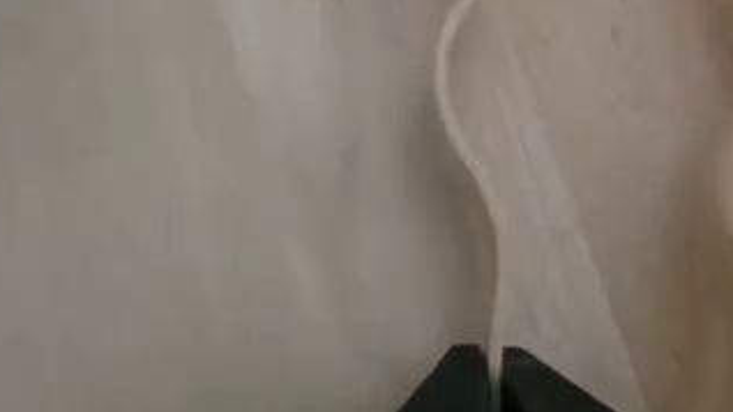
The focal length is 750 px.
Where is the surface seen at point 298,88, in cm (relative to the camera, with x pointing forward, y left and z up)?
(12.0, 1.0, 1.8)

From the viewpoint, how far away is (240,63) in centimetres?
12.0

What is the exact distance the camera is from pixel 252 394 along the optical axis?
106 millimetres

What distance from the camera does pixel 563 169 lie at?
0.402 ft

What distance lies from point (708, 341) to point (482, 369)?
1.81 inches

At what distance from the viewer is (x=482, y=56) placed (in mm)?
126

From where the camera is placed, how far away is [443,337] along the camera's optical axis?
0.111 metres

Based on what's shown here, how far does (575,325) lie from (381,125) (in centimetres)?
4.4

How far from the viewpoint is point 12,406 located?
101mm

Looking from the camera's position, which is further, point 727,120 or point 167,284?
point 727,120

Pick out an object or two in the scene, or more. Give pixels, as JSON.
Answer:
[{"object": "tan rubber band", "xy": [727, 169]}]

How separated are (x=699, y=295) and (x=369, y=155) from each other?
0.193ft

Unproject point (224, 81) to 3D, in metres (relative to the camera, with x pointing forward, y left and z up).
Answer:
(0.118, 0.022, 0.019)

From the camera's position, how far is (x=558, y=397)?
3.30 inches

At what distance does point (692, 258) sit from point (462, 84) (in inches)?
1.90

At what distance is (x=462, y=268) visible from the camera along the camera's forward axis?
11.5 cm
